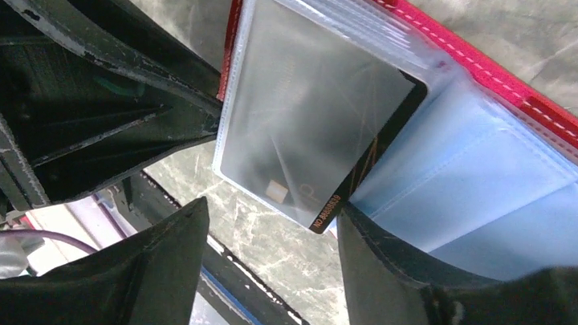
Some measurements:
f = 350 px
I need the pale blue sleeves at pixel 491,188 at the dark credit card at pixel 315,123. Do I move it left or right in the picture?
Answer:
left
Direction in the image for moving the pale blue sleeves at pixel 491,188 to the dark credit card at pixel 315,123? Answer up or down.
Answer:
up
